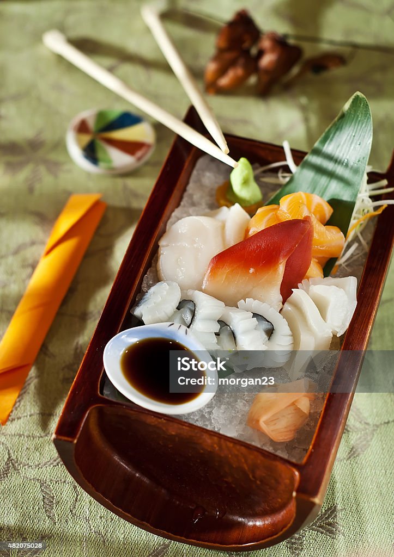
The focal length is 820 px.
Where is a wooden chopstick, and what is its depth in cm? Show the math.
Location: (131, 94)
Opposite edges: (44, 35), (235, 166)
Span in pixels = sqrt((235 - 44)**2 + (166 - 35)**2) = 232 px
Real span ~ 21.1 cm
Distance from the camera = focal length * real span / span in pixels = 820 * 21.1 / 232 = 74.6 cm
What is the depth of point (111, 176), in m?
0.77
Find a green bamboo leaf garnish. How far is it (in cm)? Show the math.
Location: (336, 163)
Opposite edges: (324, 272), (361, 93)
Span in pixels = sqrt((361 - 324)**2 + (272 - 93)**2) = 183 px
Real span ~ 14.3 cm
Distance from the camera = focal length * real span / span in pixels = 820 * 14.3 / 183 = 64.1 cm
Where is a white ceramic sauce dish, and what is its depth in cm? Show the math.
Location: (151, 333)
Opposite edges: (106, 345), (215, 388)
Span in pixels = sqrt((215 - 106)**2 + (388 - 345)**2) = 117 px
Real span ~ 7.8 cm
Distance from the camera = focal length * real span / span in pixels = 820 * 7.8 / 117 = 54.7 cm
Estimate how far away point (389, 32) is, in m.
0.90
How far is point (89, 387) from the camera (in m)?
0.54
